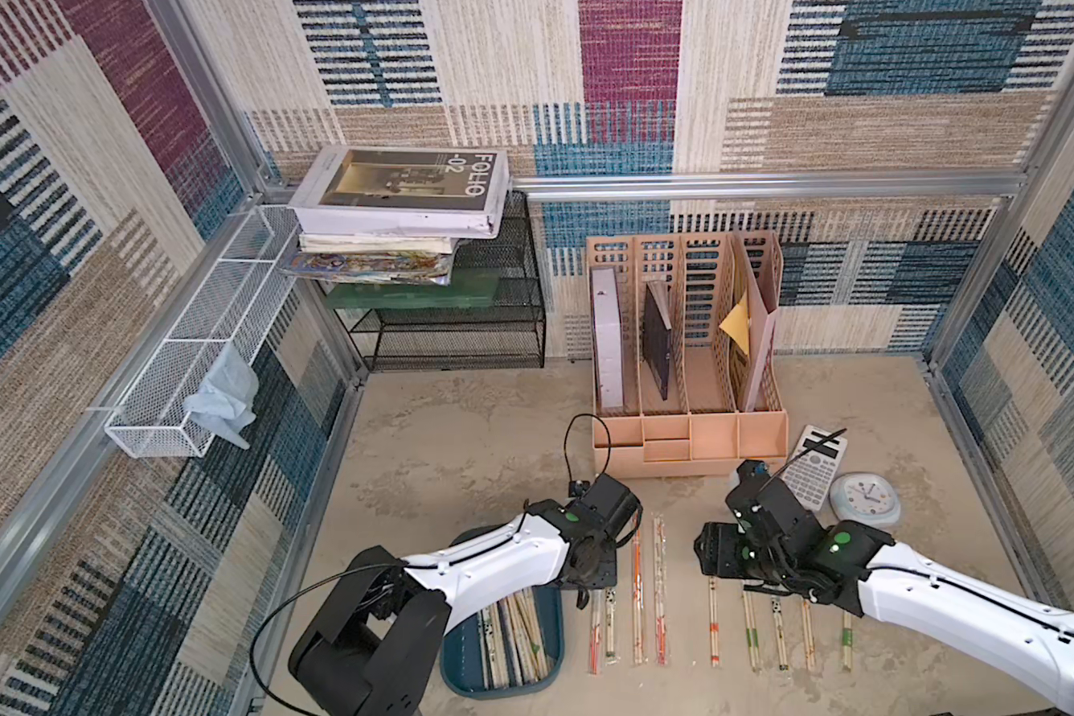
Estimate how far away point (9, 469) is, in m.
0.566
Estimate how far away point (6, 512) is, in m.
0.560
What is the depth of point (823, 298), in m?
1.175
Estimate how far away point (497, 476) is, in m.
1.070
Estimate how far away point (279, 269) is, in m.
0.821
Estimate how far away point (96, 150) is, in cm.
66.6
